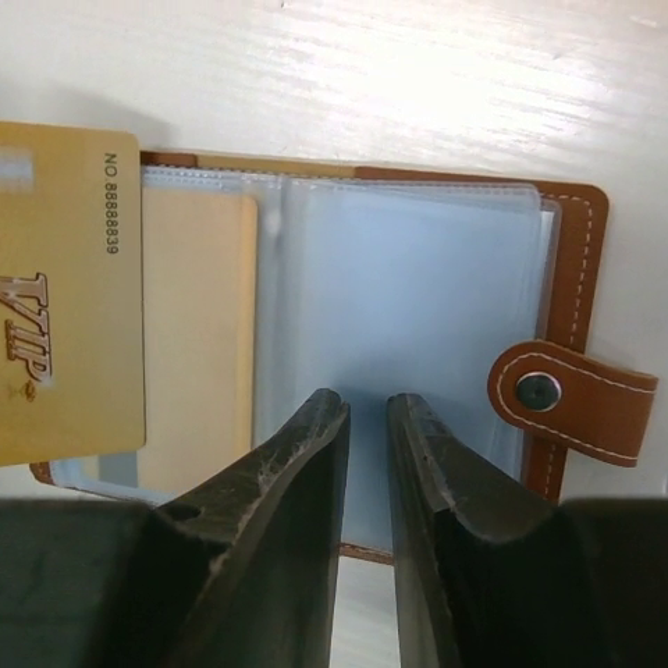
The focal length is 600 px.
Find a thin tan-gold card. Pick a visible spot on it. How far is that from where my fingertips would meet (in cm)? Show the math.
Where the fingertips would meet: at (366, 405), depth: about 14.9 cm
Thin tan-gold card: at (6, 198), depth: about 14.2 cm
Forward = object depth - fingertip depth = 14.2 - 14.9 = -0.7 cm
Right of the fingertips: about -8.6 cm
Down from the fingertips: about -5.0 cm
Total distance = sqrt(forward^2 + right^2 + down^2) = sqrt((-0.7)^2 + (-8.6)^2 + (-5.0)^2) = 10.0 cm
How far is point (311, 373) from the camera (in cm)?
15.7
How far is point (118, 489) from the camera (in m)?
0.183
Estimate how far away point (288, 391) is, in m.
0.161
